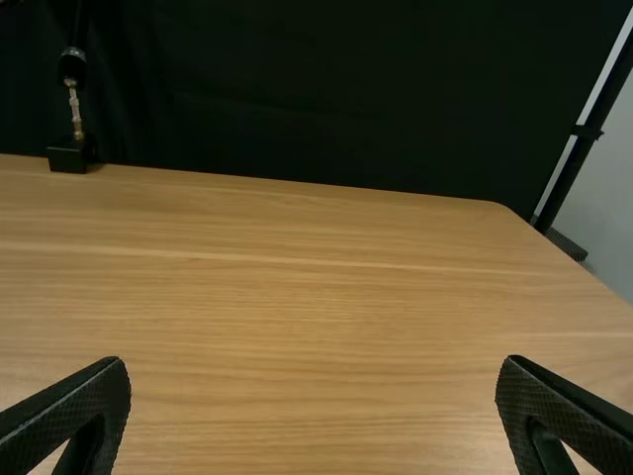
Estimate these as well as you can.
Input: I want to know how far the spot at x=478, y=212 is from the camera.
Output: It's roughly 0.628 metres from the lens.
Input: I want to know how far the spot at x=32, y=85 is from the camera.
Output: It's roughly 0.592 metres from the lens.
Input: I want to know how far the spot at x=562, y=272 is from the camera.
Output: It's roughly 0.492 metres from the lens.
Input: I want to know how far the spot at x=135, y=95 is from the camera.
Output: It's roughly 0.621 metres from the lens.
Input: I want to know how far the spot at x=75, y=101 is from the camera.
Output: It's roughly 0.527 metres from the lens.
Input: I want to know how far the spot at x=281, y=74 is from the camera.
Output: It's roughly 0.625 metres from the lens.
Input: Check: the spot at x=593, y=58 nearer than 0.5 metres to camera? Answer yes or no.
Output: no
